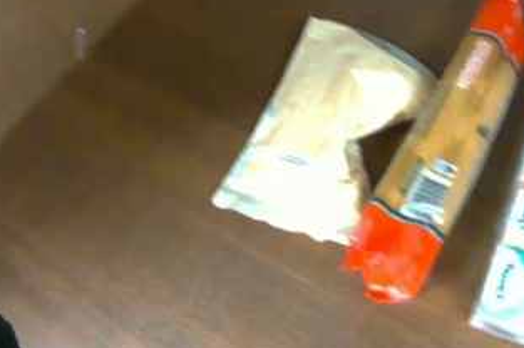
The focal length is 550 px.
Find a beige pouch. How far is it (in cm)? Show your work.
Position in the image: (357, 86)
Edge pixels: (276, 227), (378, 40)
Span in the image = sqrt((378 - 276)^2 + (227 - 40)^2) = 213 px
Actual span ≈ 19.6 cm
Distance = focal length * actual span / span in the image = 550 * 19.6 / 213 = 50.6 cm
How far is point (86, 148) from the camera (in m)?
0.544
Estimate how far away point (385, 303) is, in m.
0.428
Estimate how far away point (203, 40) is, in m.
0.600
